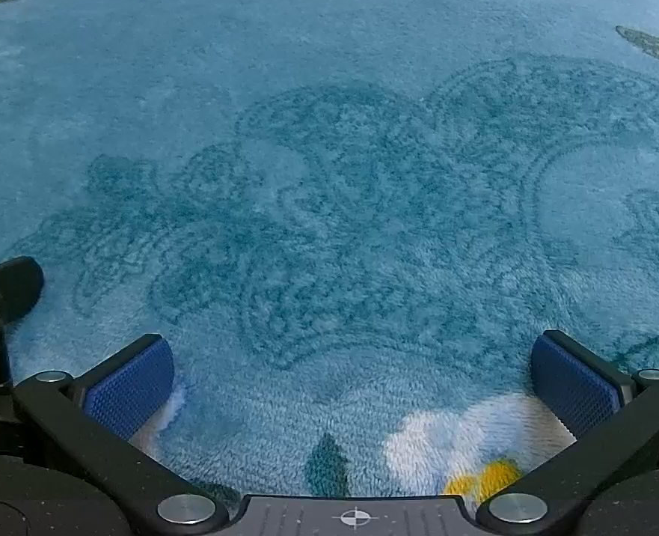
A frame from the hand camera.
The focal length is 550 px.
[INFO] distance camera to the surface at column 465, row 18: 24.5 cm.
[INFO] the surface at column 81, row 141 depth from viewpoint: 21.8 cm.
[INFO] the surface at column 462, row 144 depth value: 19.3 cm.
